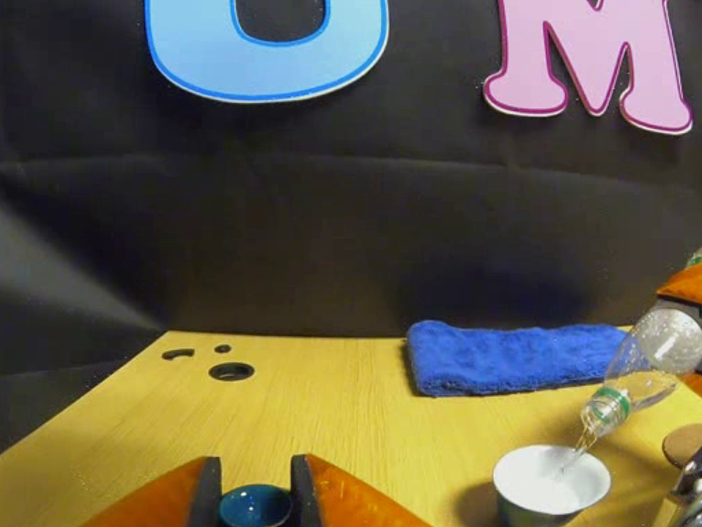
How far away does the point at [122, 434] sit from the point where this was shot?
31.1 centimetres
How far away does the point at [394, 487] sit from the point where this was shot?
27.6 centimetres
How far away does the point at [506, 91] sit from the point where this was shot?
44.6 centimetres
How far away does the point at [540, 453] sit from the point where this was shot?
25.8 centimetres
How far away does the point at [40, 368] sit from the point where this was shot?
52.2 centimetres
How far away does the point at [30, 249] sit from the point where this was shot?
49.5 centimetres
